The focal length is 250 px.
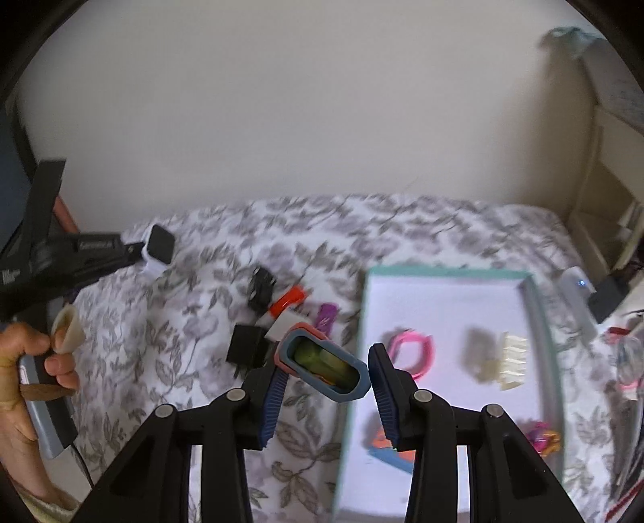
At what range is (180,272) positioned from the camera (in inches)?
16.65

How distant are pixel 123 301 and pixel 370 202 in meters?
0.562

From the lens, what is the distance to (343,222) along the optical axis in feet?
1.365

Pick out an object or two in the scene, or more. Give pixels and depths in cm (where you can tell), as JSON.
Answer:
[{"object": "cream toothed hair clip", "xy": [511, 362], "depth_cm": 17.2}, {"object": "coiled pink cable", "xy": [415, 354]}, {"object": "small oblong case", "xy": [324, 364], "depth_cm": 9.8}, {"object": "bed", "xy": [403, 225], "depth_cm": 38.6}, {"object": "tray", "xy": [535, 318], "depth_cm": 22.7}]

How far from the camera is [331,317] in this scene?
0.295m

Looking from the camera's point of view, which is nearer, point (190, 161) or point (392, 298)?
point (392, 298)

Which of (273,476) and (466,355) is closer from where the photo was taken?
(273,476)

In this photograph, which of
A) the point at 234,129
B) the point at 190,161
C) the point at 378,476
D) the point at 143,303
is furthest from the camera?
the point at 190,161

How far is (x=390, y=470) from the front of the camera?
17.6 cm

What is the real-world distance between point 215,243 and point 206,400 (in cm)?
31.1

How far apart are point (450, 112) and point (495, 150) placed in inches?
4.52

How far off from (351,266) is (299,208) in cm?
19.7

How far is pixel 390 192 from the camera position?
1.509ft

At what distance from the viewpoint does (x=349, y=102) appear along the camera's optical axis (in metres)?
0.349

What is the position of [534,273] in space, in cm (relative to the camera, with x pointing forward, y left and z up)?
(27.6, -31.3, 1.5)

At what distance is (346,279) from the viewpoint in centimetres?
33.7

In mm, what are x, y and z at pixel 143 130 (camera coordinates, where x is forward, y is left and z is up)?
(425, 486, 407)

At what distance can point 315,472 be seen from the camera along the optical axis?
0.622 ft
